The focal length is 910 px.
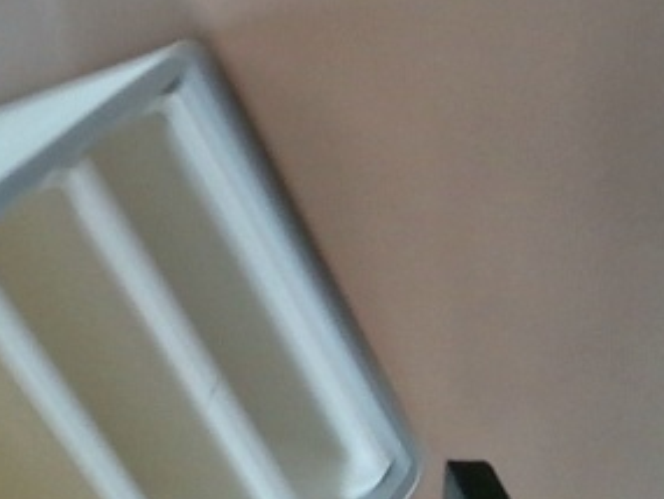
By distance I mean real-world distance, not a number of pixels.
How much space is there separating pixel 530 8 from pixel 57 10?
0.949ft

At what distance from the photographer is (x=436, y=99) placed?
37.1 centimetres

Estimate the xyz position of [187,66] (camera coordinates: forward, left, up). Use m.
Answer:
(0.423, 0.069, 0.088)

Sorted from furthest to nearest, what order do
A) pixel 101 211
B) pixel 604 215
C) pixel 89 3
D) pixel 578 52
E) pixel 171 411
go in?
pixel 89 3 > pixel 171 411 > pixel 101 211 > pixel 604 215 > pixel 578 52

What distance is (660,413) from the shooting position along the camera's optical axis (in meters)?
0.403

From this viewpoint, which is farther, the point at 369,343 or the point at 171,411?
the point at 369,343

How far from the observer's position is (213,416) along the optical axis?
0.448m

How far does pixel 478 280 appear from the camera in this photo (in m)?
0.421

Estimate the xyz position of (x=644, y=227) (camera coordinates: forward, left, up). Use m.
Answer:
(0.349, -0.115, 0.009)

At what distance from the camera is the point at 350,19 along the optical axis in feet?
1.222

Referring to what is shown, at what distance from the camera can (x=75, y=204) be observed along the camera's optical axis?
394mm

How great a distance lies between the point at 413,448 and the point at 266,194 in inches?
6.91

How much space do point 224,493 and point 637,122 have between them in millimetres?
266

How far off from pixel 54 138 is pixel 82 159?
0.066 feet

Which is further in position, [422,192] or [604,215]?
[422,192]

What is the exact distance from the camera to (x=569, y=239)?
14.74 inches

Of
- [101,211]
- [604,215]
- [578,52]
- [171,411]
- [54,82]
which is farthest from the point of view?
[54,82]

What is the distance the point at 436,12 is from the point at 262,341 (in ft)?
0.716

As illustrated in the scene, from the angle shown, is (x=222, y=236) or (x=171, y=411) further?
(x=222, y=236)

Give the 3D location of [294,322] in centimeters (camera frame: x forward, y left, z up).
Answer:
(48.6, 2.1, -3.8)

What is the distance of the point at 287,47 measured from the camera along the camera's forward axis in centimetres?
40.4

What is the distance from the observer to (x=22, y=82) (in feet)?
1.851

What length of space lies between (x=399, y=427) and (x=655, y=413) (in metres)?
0.158
